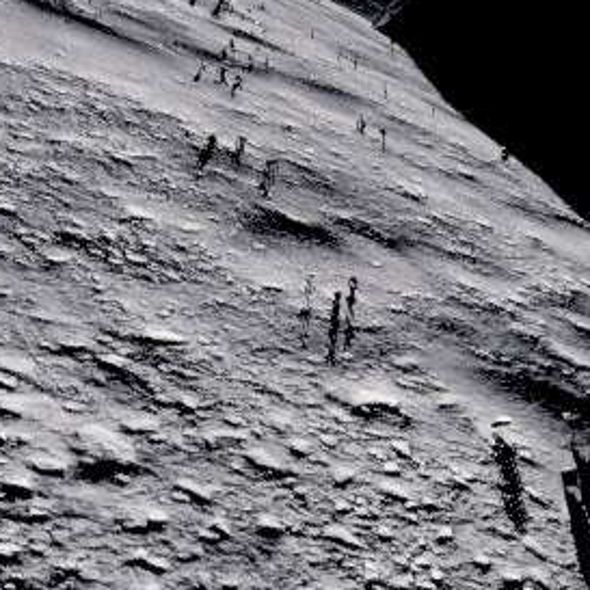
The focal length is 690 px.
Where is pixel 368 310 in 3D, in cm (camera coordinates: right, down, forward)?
(26, 6, 233)

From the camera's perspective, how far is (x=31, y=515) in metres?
1.15

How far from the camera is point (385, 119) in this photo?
17.7 ft

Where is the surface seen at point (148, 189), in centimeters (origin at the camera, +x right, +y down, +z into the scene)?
(-49, -35, 261)

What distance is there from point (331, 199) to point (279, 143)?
2.11 feet

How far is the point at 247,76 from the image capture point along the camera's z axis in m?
5.04

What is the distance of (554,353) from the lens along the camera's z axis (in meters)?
2.54

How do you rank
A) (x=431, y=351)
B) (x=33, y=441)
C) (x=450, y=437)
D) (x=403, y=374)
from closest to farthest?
(x=33, y=441)
(x=450, y=437)
(x=403, y=374)
(x=431, y=351)

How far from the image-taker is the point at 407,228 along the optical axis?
10.7 ft

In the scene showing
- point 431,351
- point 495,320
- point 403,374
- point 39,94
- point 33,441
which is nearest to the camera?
point 33,441

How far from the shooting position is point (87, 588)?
3.42ft

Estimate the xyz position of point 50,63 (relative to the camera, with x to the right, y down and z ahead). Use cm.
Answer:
(-108, -102, 357)

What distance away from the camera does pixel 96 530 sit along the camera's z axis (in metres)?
1.15

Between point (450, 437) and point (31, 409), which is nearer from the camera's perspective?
point (31, 409)

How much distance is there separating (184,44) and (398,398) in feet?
13.3

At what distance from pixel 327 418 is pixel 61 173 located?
133 cm

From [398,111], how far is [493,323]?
368 cm

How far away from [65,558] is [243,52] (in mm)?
5123

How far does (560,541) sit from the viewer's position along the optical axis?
1500 mm

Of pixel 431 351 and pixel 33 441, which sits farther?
pixel 431 351

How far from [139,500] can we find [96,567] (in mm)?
175

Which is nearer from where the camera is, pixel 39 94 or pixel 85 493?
pixel 85 493

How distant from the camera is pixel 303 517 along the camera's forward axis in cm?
133
